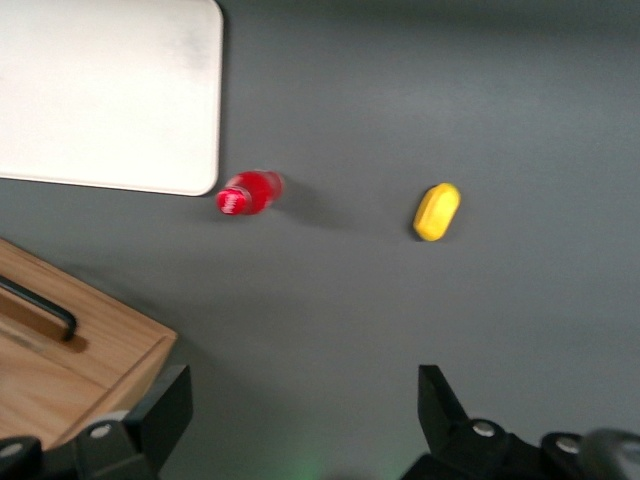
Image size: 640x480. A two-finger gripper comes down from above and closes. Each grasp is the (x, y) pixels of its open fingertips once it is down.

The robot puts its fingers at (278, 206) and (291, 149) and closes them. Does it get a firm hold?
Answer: No

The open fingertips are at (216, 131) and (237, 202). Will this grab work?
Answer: No

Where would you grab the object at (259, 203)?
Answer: [[233, 174], [257, 218]]

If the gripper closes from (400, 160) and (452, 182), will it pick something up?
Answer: No

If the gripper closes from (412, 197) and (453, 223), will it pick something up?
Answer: Yes

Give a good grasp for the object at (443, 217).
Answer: [[420, 239], [449, 181]]

